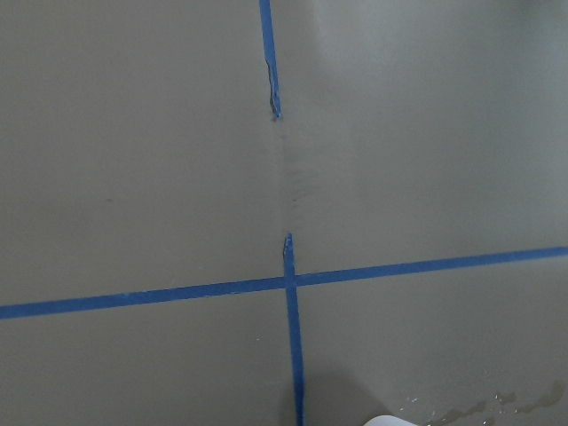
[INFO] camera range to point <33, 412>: 30 cm
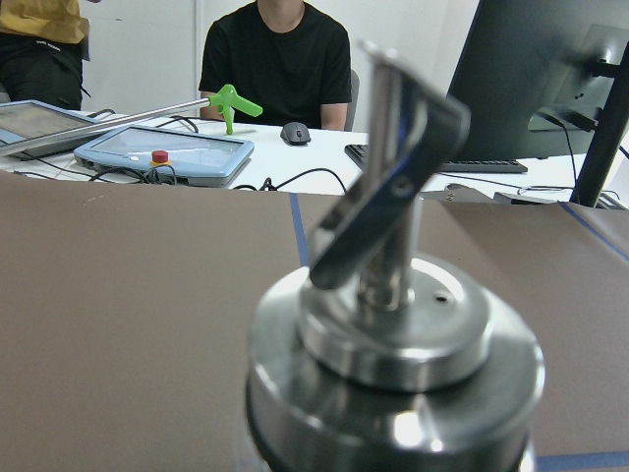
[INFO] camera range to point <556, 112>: 73 cm
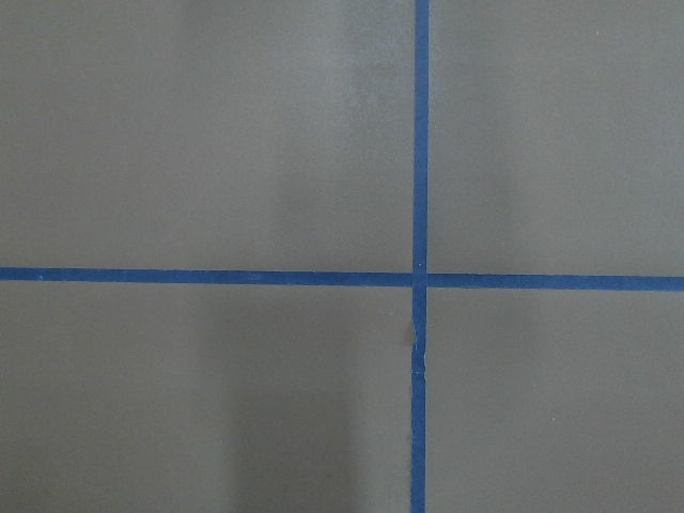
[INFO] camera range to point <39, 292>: 38 cm
